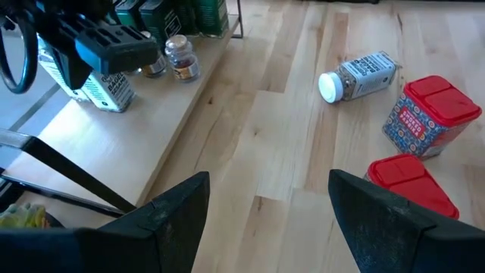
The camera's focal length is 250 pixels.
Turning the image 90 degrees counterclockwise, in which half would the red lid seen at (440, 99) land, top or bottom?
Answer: top
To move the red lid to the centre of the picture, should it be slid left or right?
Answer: left
